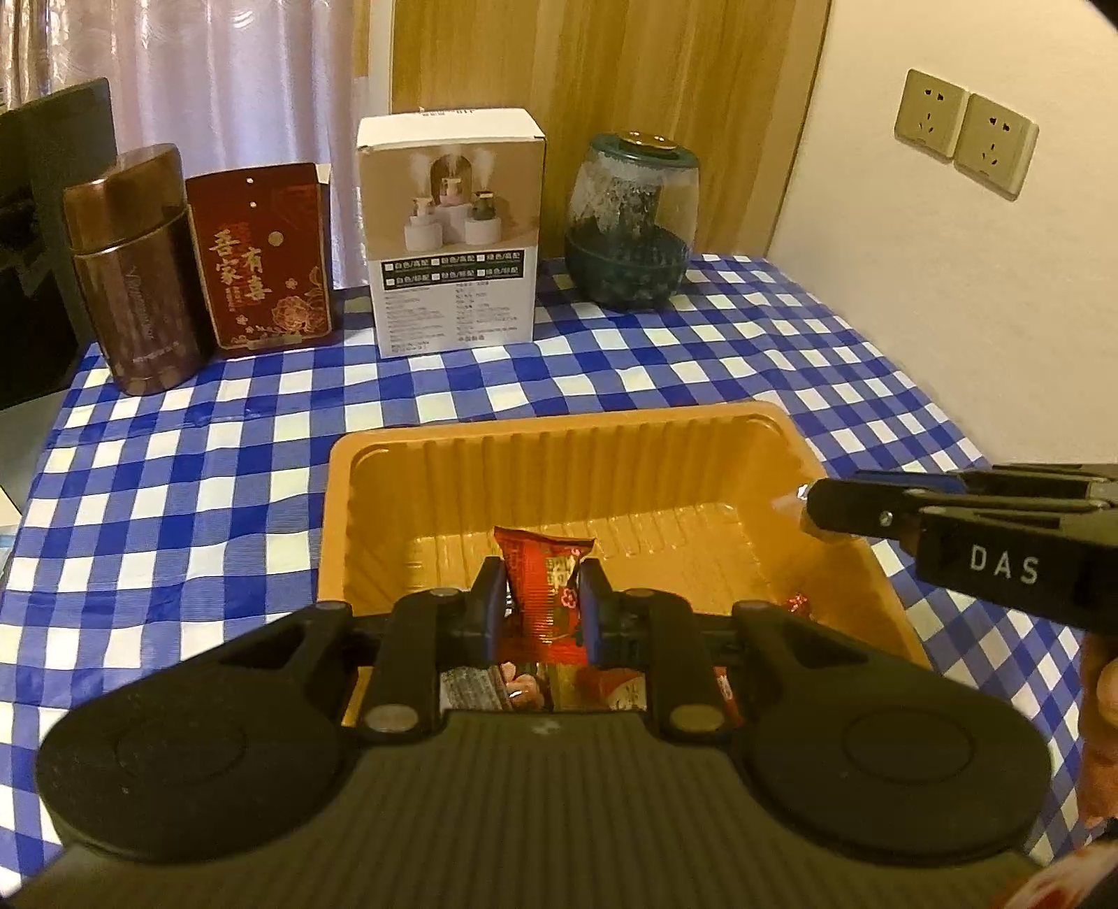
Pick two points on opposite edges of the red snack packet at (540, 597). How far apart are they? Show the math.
Physical size ≈ 3.8 cm
Edge pixels: (536, 661), (544, 535)
Size in the image = √((544 − 536)² + (661 − 535)²) = 126 px
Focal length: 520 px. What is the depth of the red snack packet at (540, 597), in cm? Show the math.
Distance = focal length × physical size ÷ size in the image = 520 × 3.8 ÷ 126 = 15.7 cm
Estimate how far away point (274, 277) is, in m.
0.362
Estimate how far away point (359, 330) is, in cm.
44.6
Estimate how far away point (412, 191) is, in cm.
32.8
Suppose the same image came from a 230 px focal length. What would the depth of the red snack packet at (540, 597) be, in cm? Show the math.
Distance = focal length × physical size ÷ size in the image = 230 × 3.8 ÷ 126 = 6.9 cm
